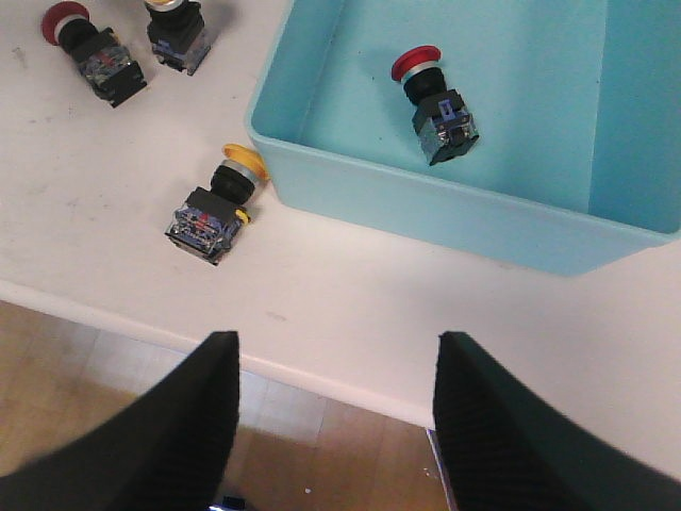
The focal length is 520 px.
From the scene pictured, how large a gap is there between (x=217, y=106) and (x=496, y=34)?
23.9cm

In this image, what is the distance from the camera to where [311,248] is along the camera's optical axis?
14.80 inches

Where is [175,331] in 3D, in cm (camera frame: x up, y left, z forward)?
(-5.9, 11.4, 35.2)

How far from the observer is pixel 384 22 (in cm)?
44.1

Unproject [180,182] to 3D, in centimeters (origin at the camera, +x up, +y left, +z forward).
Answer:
(4.6, 12.3, 39.1)

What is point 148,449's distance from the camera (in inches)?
2.72

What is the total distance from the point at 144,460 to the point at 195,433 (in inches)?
0.73

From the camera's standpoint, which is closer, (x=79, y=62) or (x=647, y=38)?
(x=647, y=38)

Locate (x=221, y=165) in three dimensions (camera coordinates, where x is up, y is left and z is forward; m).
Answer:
(0.055, 0.085, 0.361)

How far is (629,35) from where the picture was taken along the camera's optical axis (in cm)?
39.1

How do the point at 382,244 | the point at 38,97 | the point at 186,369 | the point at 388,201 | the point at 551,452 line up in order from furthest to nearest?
the point at 38,97
the point at 382,244
the point at 388,201
the point at 186,369
the point at 551,452

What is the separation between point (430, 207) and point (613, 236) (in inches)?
3.92

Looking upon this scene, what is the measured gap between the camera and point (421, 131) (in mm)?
386

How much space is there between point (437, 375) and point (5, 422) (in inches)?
47.49

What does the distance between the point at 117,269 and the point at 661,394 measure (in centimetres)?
37.8

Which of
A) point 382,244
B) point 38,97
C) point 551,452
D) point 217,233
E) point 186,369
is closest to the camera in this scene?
point 551,452

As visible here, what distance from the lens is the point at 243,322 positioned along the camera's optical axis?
356 millimetres

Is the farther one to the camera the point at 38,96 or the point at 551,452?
the point at 38,96

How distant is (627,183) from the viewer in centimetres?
33.9

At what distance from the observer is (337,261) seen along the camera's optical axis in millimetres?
374

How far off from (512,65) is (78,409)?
3.433 ft

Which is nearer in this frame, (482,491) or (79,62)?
(482,491)

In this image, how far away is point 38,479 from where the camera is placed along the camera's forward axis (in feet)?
0.201
